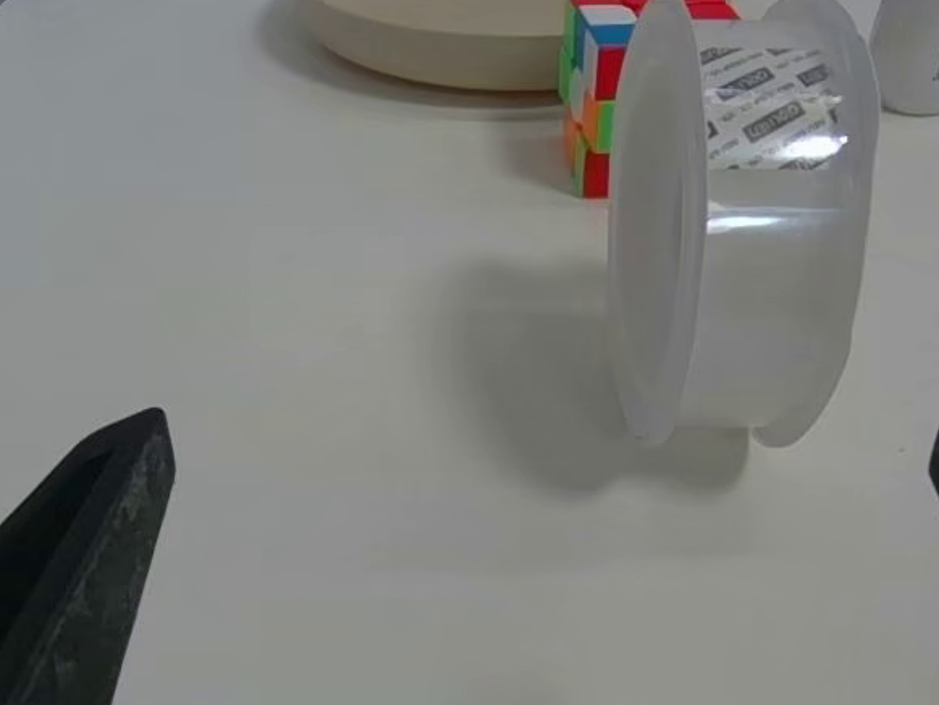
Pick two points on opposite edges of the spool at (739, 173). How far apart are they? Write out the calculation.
Real span ~ 9.0 cm
Endpoints: (736, 428), (742, 19)
Span in pixels = sqrt((742 - 736)**2 + (428 - 19)**2) = 409 px
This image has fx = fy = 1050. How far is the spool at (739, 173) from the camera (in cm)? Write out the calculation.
Depth = focal length * real span / span in pixels = 1050 * 9.0 / 409 = 23.1 cm
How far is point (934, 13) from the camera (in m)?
0.408
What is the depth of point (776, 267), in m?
0.218
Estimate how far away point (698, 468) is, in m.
0.272
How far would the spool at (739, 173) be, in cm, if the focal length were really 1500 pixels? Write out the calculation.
Depth = focal length * real span / span in pixels = 1500 * 9.0 / 409 = 33.0 cm
